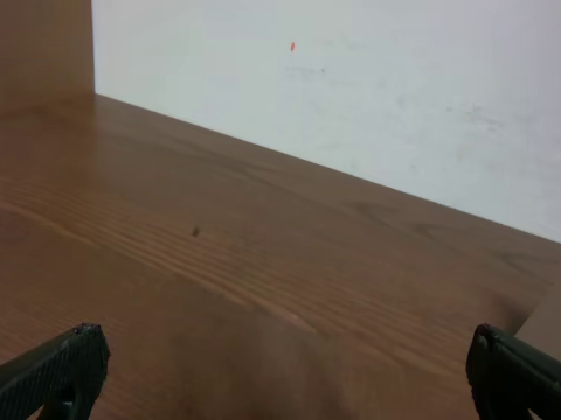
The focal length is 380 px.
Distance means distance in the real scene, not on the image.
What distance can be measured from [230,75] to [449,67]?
32.3cm

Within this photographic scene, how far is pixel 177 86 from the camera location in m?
0.64

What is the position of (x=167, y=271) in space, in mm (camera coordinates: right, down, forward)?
(-105, 57, 354)

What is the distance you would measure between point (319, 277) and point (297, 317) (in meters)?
0.07

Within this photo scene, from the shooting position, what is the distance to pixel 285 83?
0.58 m

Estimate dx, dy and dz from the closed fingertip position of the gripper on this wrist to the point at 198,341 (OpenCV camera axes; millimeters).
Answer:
(-63, 69, 200)

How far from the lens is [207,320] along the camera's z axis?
315 mm

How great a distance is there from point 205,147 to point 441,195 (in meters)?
0.38

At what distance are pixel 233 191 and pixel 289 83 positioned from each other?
20.2 cm

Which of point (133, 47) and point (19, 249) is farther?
point (133, 47)

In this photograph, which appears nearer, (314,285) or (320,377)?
(320,377)

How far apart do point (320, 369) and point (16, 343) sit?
0.22m

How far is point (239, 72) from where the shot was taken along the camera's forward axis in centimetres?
60.0

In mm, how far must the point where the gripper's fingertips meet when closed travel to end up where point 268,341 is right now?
226

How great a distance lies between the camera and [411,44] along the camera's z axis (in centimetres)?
51.0

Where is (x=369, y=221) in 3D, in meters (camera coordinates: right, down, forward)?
(0.120, 0.015, 0.510)

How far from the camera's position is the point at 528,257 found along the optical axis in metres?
0.52

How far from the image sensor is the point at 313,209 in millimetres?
508

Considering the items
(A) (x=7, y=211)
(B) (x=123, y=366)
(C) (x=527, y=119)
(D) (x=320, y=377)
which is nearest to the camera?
(B) (x=123, y=366)

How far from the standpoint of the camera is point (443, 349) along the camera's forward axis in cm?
33.9

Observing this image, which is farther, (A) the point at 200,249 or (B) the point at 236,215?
(B) the point at 236,215

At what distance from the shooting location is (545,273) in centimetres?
48.9

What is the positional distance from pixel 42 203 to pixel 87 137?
7.17 inches

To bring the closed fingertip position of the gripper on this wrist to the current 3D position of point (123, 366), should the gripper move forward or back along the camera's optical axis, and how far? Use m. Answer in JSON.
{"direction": "forward", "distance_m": 0.169}

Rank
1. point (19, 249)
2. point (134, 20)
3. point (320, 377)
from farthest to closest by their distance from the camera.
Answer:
1. point (134, 20)
2. point (19, 249)
3. point (320, 377)

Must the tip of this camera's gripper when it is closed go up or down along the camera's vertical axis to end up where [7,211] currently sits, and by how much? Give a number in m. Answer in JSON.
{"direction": "up", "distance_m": 0.032}

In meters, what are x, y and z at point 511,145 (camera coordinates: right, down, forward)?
(0.325, -0.091, 0.531)
